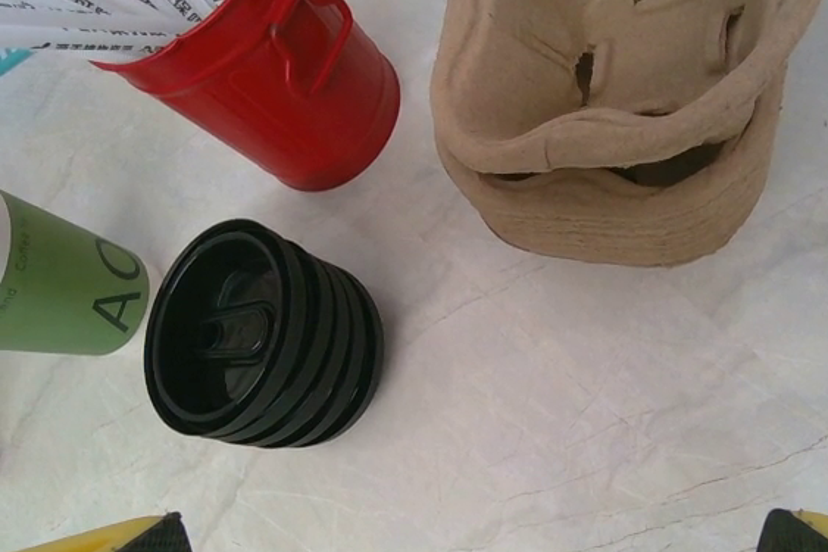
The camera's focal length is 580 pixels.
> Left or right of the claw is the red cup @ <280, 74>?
left
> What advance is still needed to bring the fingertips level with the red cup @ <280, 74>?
192 mm
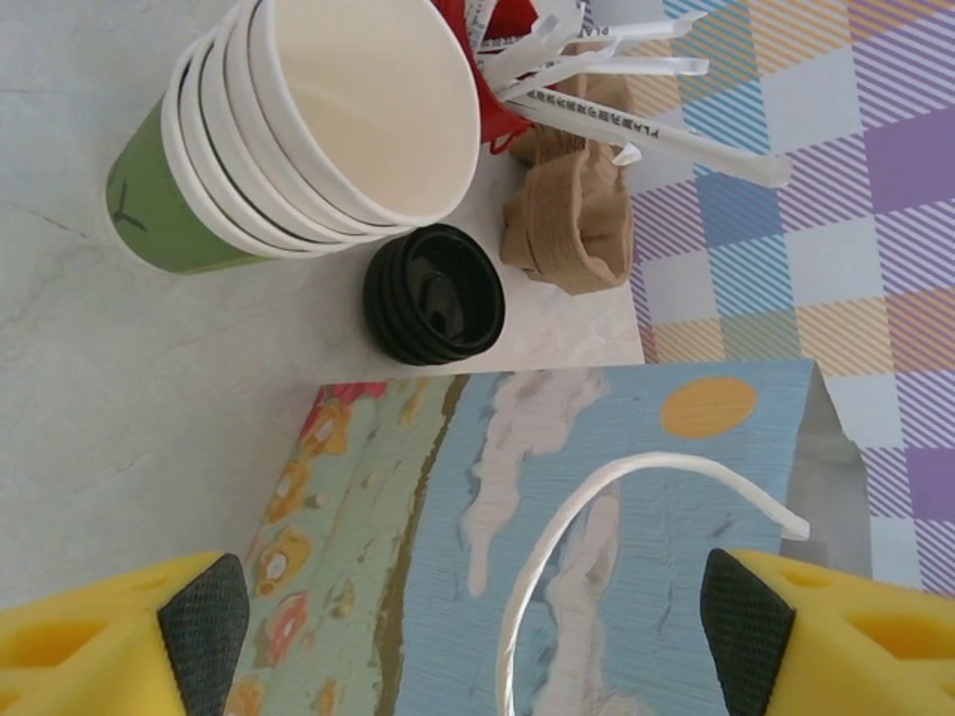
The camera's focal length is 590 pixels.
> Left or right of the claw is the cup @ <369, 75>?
left
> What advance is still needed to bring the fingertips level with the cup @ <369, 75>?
163 mm
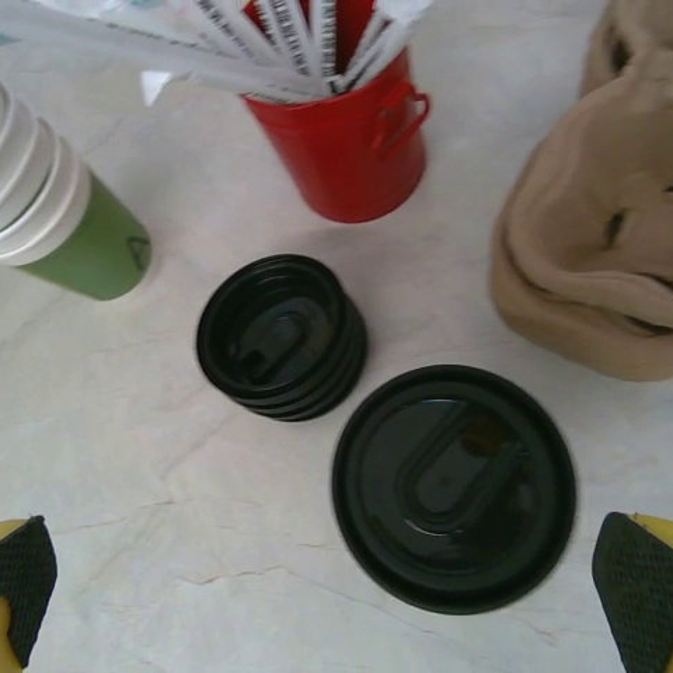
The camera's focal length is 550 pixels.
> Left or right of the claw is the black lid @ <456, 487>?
right
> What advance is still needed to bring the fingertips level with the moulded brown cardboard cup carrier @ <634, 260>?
161 mm
